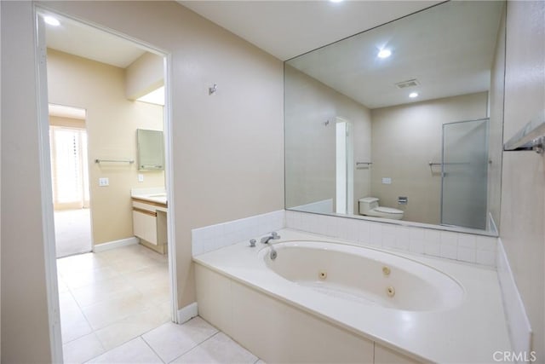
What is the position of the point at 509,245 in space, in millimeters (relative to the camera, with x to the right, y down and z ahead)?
(1212, 326, 1179)

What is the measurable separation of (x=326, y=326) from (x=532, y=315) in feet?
2.64

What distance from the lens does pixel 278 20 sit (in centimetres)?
206

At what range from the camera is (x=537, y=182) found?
72 centimetres

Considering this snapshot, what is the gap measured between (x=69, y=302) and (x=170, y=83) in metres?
2.25

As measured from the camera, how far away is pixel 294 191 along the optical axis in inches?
118

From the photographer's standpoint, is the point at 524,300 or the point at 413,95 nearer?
the point at 524,300

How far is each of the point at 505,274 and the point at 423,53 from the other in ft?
6.84

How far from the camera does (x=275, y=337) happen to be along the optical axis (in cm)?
144

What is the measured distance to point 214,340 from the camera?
1.71 meters

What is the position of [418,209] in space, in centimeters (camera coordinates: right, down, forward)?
(146, 27, 231)

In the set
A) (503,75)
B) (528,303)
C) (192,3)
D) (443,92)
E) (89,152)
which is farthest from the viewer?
(89,152)

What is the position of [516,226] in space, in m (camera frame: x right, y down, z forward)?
(1.09, 0.20, 1.03)

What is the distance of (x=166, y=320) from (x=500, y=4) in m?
3.54

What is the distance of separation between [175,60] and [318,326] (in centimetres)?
212

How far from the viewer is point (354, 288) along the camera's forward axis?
2102mm

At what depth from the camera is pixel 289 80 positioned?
9.56 ft

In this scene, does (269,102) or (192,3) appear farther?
(269,102)

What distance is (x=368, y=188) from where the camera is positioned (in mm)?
2754

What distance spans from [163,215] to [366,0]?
3.39 metres

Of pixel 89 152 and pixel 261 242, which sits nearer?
pixel 261 242

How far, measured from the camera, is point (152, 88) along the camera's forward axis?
3.18 metres

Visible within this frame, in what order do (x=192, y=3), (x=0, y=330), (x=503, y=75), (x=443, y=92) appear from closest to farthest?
(x=0, y=330) → (x=503, y=75) → (x=192, y=3) → (x=443, y=92)
